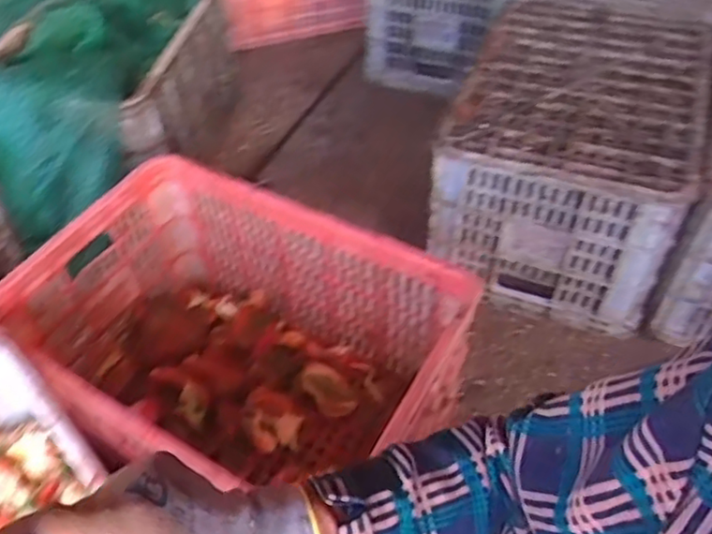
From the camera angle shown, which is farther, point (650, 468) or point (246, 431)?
point (246, 431)

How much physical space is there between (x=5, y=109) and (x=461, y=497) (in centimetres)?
97.3

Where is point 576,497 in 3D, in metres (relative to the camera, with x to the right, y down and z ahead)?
(0.111, 0.116, 0.335)

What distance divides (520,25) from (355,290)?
627 millimetres

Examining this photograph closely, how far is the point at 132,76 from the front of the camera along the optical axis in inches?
46.78

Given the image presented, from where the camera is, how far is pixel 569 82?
41.49 inches

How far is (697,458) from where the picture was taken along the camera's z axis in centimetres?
27.8

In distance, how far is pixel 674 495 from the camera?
0.947 feet

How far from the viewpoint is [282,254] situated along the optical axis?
0.93 metres

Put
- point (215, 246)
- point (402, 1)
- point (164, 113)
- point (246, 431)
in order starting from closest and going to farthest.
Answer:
1. point (246, 431)
2. point (215, 246)
3. point (164, 113)
4. point (402, 1)

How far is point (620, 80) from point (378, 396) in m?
0.62

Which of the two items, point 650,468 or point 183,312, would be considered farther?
point 183,312

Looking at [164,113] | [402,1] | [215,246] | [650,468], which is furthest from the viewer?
[402,1]

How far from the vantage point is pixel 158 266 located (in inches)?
40.68

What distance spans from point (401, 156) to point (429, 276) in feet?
2.47

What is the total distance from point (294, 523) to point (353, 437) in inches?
22.77

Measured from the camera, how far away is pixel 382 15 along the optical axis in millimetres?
1501

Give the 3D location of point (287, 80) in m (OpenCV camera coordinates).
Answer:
(-0.185, -0.501, 1.691)

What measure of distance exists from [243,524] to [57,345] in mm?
693

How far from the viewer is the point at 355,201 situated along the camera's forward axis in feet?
4.98

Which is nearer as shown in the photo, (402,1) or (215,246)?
(215,246)

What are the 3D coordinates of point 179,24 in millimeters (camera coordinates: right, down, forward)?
(-347, -476, 1224)

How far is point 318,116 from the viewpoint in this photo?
5.114ft
